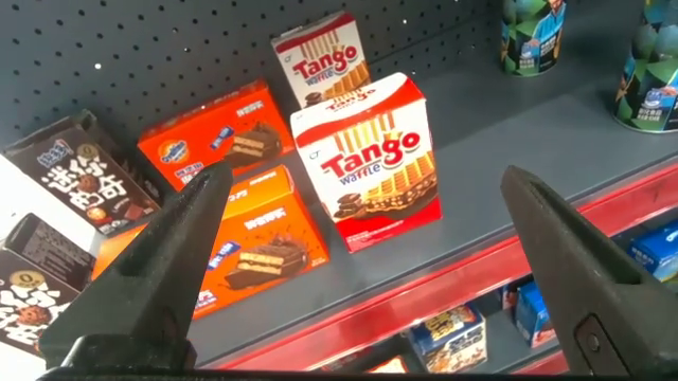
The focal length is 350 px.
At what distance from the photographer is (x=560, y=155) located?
34.9 cm

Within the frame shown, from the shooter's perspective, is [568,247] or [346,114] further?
[346,114]

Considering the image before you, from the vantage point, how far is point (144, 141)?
425mm

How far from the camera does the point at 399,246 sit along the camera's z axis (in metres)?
0.330

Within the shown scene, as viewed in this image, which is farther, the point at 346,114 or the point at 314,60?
the point at 314,60

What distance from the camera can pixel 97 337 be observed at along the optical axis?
2.47 inches

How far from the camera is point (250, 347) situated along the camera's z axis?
0.991 ft

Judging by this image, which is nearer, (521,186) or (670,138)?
(521,186)

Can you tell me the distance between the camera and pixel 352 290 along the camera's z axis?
1.025 feet

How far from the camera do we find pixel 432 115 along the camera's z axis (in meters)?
0.454

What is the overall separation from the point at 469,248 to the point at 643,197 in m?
0.166

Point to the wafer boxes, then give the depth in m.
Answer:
[381,201], 0.302 m

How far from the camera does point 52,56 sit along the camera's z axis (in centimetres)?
37.9

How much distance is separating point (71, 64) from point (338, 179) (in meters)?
0.348

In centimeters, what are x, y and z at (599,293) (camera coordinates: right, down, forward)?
(5.7, 2.2, 7.5)

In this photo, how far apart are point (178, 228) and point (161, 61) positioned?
403 millimetres

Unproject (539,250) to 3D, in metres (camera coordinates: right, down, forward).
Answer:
(0.059, 0.016, 0.100)

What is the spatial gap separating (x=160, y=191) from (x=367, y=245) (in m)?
0.341
